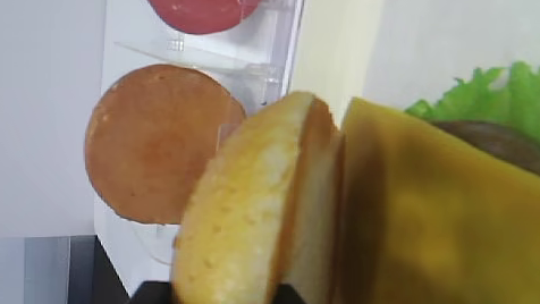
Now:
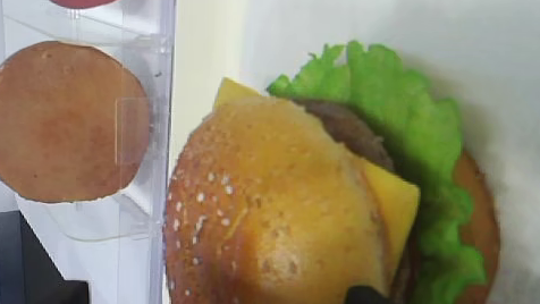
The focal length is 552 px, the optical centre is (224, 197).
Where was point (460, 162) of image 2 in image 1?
out of view
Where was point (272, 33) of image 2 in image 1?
[404, 60]
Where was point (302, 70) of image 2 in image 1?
[445, 96]
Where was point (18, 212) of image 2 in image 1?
[95, 237]
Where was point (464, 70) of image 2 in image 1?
out of view
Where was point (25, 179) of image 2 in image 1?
[123, 197]
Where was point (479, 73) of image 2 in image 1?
out of view
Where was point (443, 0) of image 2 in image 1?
out of view
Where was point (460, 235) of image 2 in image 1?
out of view
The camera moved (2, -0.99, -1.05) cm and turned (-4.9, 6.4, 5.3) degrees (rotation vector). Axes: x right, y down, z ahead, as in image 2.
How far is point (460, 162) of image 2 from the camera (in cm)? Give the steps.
Same point in image 1: out of view, so can't triangulate
Depth ≈ 15.4 cm
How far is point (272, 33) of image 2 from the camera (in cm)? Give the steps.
Same point in image 1: (404, 60)
Lens distortion: small
Without the rotation = (404, 60) rotated by (4.9, -6.4, -5.3) degrees = (326, 0)
Disparity in x = 326 - 272 = 54 px
Pixels from centre = 326 - 224 = 102 px
Depth = (focal length × move right - pixels from centre × move ahead) / disparity = (552 × 2 - 102 × (-1.05)) / 54 = (1104 - (-107.1)) / 54 = 1211.1 / 54 = 22.4 cm
